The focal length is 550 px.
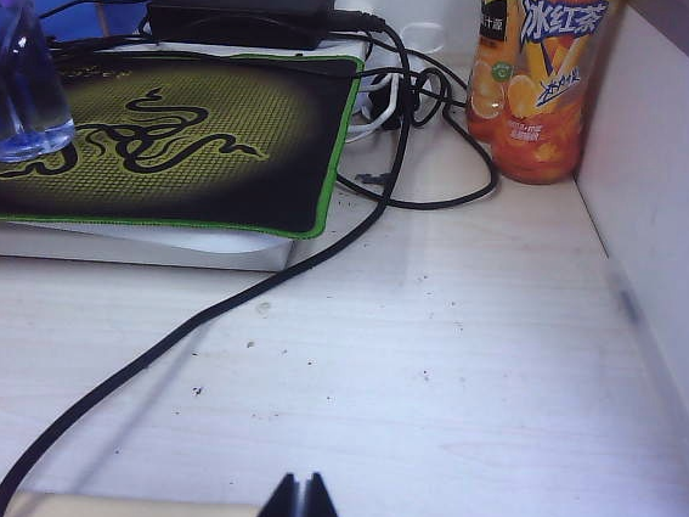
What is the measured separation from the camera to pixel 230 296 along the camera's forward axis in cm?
33.5

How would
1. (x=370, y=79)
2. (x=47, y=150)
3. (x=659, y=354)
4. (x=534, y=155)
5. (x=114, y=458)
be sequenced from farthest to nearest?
(x=370, y=79), (x=534, y=155), (x=47, y=150), (x=659, y=354), (x=114, y=458)

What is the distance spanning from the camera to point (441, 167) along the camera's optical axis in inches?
18.28

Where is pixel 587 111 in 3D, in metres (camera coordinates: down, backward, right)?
(-0.114, -0.426, 0.188)

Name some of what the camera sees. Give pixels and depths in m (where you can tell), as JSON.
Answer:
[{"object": "green-edged mouse mat", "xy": [164, 138], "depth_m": 0.351}, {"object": "thick black cable", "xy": [201, 316]}]

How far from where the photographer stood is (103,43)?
485 millimetres

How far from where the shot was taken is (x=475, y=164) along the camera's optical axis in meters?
0.468

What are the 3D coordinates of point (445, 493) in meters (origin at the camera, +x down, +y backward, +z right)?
(0.101, -0.238, 0.043)

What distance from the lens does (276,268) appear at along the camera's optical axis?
345mm

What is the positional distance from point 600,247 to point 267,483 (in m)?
0.269

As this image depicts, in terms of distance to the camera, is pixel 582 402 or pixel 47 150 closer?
pixel 582 402

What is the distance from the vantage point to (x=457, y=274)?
13.93 inches

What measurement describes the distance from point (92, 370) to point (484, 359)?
206mm

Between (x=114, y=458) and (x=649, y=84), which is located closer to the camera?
(x=114, y=458)

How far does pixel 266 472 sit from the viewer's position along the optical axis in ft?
0.806

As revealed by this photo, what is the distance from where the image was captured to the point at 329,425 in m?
0.265

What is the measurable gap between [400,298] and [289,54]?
10.11 inches

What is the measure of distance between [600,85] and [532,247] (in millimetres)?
134
